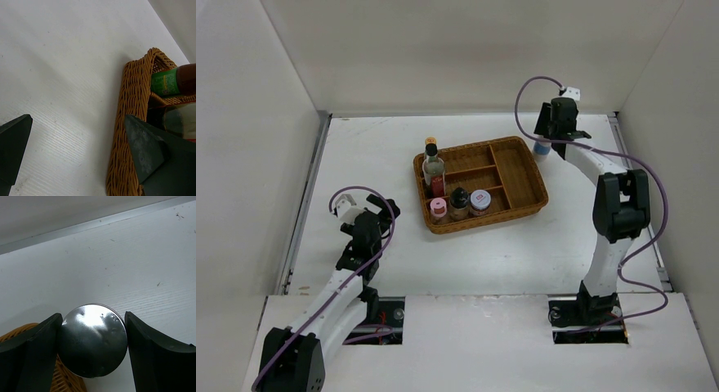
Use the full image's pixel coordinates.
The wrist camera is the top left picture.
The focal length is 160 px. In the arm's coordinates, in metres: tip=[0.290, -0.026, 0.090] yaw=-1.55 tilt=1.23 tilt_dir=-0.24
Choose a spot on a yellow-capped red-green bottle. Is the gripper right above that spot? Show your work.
Yellow-capped red-green bottle: at (183, 80)
Spot straight below the gripper: (42, 125)
Offset right in the image ≈ 0.185 m
Offset up in the image ≈ 0.073 m
Image right, in the arm's axes = (cos(yaw), sin(yaw)) = (cos(-1.55), sin(-1.55)) = (0.021, -1.000)
Image up, in the arm's axes = (-sin(yaw), cos(yaw)) = (1.000, 0.021)
Move = offset right × image right + offset up × image up = 0.185 × (0.021, -1.000) + 0.073 × (1.000, 0.021) = (0.077, -0.183) m
Target = tip + move = (0.290, -0.026) + (0.077, -0.183) = (0.367, -0.209) m
Distance to move = √(0.077² + (-0.183)²) = 0.199 m
Lined up (within 0.02 m)? 0.199 ≥ 0.02, so no
